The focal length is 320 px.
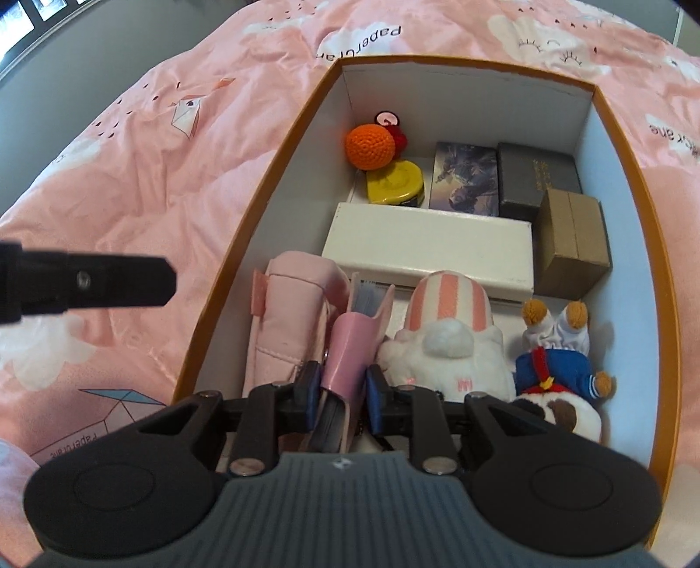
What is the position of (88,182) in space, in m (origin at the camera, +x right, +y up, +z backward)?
(-0.295, 0.134, -0.278)

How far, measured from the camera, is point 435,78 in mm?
198

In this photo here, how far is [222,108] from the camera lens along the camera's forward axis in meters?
0.386

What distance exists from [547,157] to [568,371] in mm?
177

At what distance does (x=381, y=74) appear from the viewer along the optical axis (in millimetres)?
208

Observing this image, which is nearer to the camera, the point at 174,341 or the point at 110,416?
the point at 110,416

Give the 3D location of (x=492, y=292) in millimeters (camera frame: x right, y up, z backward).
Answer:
(98, 3, -192)

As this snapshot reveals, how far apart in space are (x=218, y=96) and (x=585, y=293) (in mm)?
504

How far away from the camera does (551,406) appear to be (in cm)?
13.8

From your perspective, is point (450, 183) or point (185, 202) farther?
point (185, 202)

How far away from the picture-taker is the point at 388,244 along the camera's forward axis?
0.712ft

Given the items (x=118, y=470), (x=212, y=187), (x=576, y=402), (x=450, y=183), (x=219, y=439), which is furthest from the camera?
(x=212, y=187)

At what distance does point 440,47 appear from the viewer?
1.046 ft

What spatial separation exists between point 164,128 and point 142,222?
0.477 ft

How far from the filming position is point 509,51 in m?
0.310

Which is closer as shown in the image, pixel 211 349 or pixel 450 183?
pixel 211 349

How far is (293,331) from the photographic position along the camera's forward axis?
0.507ft

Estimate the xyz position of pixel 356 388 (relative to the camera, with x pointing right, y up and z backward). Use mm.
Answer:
(7, -39, -133)

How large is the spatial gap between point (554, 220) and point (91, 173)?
1.499ft

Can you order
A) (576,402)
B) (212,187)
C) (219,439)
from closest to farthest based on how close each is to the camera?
(219,439), (576,402), (212,187)

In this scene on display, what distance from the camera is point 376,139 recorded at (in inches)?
9.29

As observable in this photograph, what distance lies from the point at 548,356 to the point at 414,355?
8.1cm

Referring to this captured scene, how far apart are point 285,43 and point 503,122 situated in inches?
15.31
